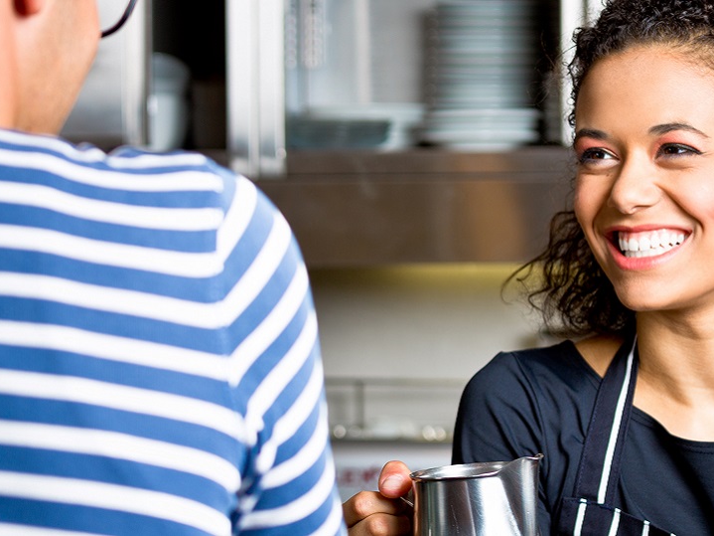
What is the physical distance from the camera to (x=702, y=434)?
3.66ft

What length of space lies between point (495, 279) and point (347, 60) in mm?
496

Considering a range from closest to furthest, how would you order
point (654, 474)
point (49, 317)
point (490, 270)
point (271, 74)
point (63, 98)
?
point (49, 317)
point (63, 98)
point (654, 474)
point (271, 74)
point (490, 270)

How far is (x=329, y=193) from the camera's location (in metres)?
1.85

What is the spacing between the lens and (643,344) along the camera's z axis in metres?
1.16

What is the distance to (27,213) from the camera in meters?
0.51

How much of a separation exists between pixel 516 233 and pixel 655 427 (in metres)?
0.71

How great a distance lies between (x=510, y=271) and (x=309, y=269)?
36cm

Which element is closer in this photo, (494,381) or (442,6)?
(494,381)

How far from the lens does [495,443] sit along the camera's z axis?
1.13 meters

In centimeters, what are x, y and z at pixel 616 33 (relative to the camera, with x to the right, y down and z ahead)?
(24, -22, 114)

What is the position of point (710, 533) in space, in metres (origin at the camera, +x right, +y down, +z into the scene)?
(0.31, 0.23, 1.07)

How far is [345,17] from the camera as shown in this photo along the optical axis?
202cm

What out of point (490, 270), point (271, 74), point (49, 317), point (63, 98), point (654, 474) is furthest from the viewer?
point (490, 270)

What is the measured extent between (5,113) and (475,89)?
1.37 meters

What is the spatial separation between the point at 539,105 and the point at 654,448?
0.90 meters

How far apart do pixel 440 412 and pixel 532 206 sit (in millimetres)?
582

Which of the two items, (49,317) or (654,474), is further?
(654,474)

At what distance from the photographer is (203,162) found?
0.56m

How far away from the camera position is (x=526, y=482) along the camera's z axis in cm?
82

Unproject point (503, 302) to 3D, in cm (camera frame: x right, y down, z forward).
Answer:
(26, 6, 218)

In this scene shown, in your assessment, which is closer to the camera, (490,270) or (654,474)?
(654,474)

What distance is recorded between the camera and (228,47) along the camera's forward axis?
1.84m
